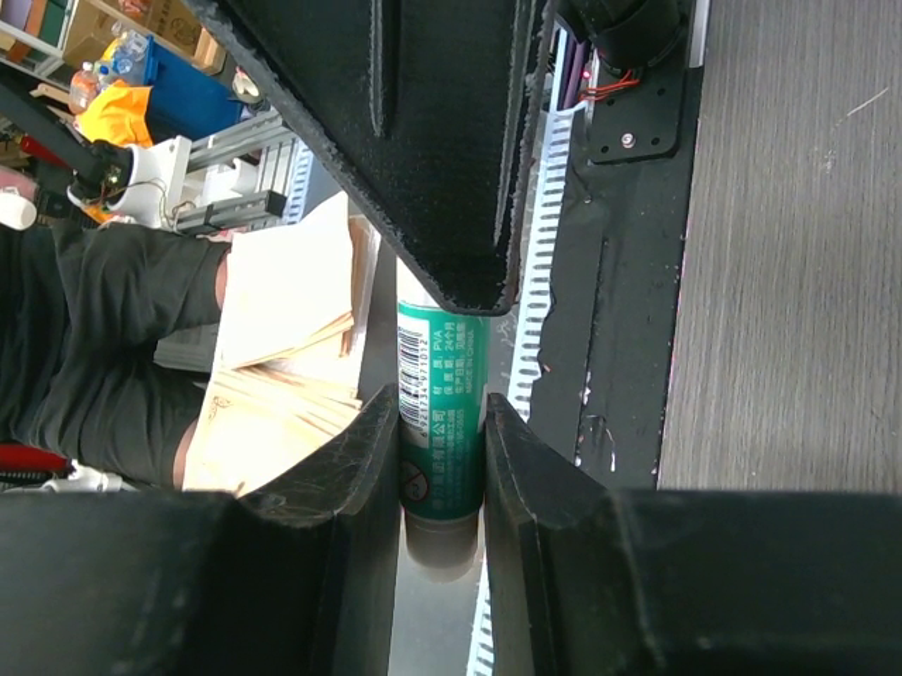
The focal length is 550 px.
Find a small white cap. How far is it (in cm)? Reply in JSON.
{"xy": [440, 545], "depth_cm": 12.1}
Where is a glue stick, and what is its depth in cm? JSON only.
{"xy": [443, 345], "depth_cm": 10.8}
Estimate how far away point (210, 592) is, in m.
0.038
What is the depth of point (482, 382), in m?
0.116
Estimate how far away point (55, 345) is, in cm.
85.4
